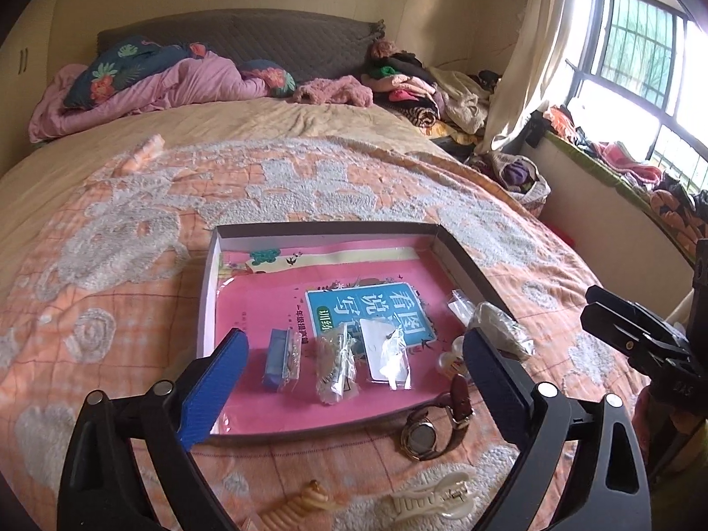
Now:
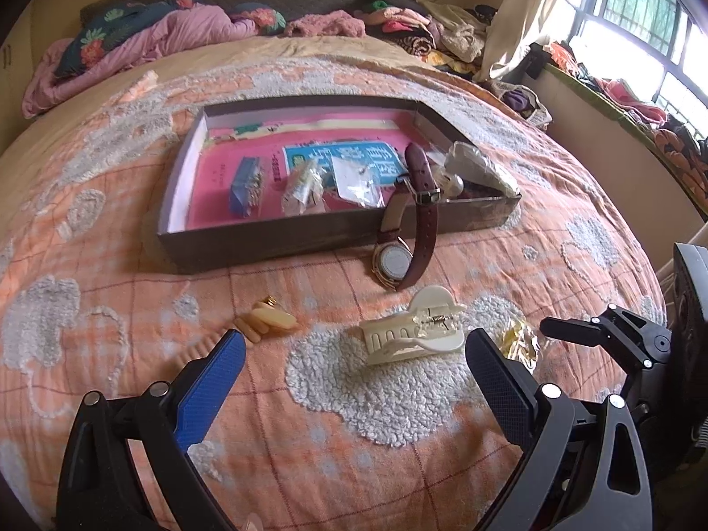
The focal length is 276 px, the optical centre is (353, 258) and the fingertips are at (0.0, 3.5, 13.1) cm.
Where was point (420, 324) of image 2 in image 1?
[442, 499]
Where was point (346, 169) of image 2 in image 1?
[374, 335]
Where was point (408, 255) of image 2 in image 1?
[434, 433]
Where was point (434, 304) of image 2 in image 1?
[454, 485]
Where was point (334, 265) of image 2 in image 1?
[367, 445]
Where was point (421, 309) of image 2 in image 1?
[444, 490]
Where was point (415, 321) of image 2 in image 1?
[437, 496]
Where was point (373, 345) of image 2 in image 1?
[400, 506]
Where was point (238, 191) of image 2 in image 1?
[273, 377]
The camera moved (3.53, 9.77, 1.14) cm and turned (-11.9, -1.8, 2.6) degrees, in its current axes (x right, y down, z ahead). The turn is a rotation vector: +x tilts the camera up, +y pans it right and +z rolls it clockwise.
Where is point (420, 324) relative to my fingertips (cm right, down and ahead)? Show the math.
In image 1: (442, 499)
Lens distortion: too large to triangulate
Depth by eye ≈ 14.3 cm
Right of the camera ≈ 3.6 cm
Down from the camera ≈ 3.6 cm
Offset = (right, down, depth) - fingertips = (3.6, 3.6, 14.3) - (0.0, 3.5, 13.1) = (3.6, 0.1, 1.2) cm
Is that point where the fingertips would close? maybe
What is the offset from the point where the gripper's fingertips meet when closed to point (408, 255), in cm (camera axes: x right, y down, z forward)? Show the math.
In image 1: (434, 433)
Lens distortion: too large to triangulate
Depth by eye ≈ 19.4 cm
Right of the camera = (x - centre x) * depth / focal length = (408 - 353) * 19.4 / 276 = 3.9 cm
Down from the camera = (y - centre y) * depth / focal length = (255 - 258) * 19.4 / 276 = -0.2 cm
Offset = (right, down, depth) - fingertips = (3.9, -0.2, 19.4) - (0.0, 3.5, 13.1) = (3.9, -3.7, 6.3) cm
Is that point where the fingertips would close? no
